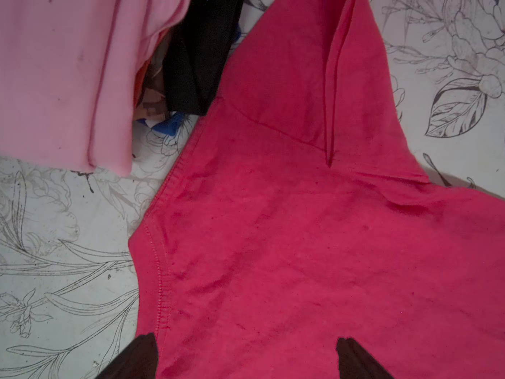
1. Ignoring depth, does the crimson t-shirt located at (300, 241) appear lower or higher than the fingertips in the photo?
Higher
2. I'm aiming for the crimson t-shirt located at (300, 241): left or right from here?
Right
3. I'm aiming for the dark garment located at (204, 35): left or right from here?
Left
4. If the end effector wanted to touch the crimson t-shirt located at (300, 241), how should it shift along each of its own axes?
Right: 47 mm / down: 30 mm / forward: 118 mm
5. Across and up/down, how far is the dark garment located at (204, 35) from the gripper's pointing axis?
Left: 33 mm / up: 117 mm
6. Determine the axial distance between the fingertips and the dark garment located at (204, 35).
About 160 mm
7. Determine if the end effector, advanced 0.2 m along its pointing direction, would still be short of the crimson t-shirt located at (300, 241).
No
